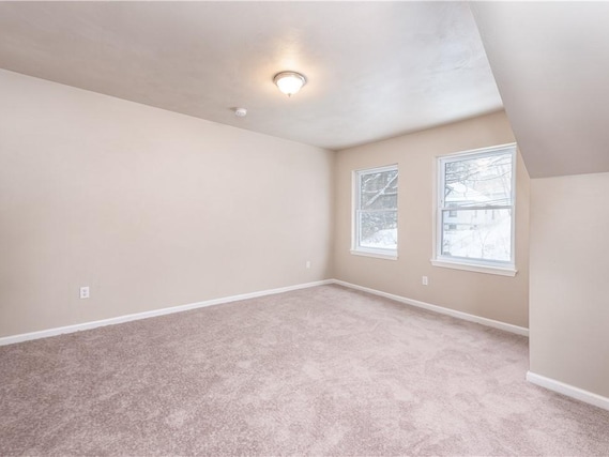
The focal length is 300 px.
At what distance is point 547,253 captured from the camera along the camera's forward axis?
217 centimetres

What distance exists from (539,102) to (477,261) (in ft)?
7.73

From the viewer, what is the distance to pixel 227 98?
3107 millimetres

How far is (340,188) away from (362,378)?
144 inches

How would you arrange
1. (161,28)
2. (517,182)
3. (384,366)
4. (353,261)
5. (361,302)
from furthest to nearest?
1. (353,261)
2. (361,302)
3. (517,182)
4. (384,366)
5. (161,28)

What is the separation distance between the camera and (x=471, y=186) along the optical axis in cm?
376

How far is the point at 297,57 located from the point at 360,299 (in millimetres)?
3294

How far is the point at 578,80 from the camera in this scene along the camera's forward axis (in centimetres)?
155

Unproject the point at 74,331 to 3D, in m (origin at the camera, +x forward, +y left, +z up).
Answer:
(2.89, 2.34, -1.05)

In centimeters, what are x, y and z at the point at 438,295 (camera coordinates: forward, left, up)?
(398, -175, -89)

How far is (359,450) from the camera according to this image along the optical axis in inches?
60.5

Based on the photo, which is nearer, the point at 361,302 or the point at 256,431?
the point at 256,431

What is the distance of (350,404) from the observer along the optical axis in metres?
1.92

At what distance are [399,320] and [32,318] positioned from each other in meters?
3.81

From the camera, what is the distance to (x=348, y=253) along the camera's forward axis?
17.2 ft

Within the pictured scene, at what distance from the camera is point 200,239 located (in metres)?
3.82

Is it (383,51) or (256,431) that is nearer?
(256,431)

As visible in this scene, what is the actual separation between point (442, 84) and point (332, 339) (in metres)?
2.61

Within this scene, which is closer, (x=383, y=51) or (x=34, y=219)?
(x=383, y=51)

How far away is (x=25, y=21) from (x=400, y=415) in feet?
11.6

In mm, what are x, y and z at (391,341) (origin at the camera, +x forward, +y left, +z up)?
(2907, -834, -1101)

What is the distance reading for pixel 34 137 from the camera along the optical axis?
8.75ft

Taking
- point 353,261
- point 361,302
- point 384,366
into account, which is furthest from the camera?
point 353,261
